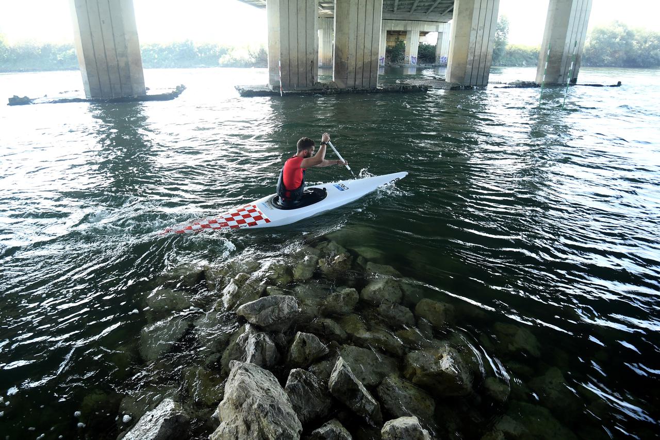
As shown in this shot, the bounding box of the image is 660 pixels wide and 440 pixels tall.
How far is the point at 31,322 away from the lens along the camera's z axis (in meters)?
3.59

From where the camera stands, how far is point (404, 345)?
10.6 feet

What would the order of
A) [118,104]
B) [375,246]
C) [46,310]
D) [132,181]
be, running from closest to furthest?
1. [46,310]
2. [375,246]
3. [132,181]
4. [118,104]

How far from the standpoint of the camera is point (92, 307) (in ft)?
12.5

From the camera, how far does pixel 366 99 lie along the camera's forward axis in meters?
17.0

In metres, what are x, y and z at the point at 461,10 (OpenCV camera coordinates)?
(6.99, -11.10, 20.14)

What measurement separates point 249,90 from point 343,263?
16.3m

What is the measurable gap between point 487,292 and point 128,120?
12.9 metres

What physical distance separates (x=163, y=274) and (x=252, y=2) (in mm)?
35067

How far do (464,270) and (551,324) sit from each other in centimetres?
108

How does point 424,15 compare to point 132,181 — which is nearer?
point 132,181

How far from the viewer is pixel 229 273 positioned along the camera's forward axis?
4340 millimetres

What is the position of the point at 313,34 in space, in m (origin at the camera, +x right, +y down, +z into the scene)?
(-0.78, -8.93, 18.28)

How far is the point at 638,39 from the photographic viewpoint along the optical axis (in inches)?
1940

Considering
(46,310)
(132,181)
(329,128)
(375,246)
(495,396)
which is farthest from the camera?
(329,128)

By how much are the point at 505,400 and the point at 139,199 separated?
6.07 m

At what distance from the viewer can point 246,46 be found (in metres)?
57.2

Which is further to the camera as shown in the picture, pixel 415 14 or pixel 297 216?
pixel 415 14

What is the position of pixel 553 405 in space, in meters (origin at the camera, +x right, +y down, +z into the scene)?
(1.62, 1.35, 2.77)

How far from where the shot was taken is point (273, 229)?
18.4 ft

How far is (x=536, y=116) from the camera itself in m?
13.4

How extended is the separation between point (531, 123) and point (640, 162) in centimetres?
448

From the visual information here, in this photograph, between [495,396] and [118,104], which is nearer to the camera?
[495,396]
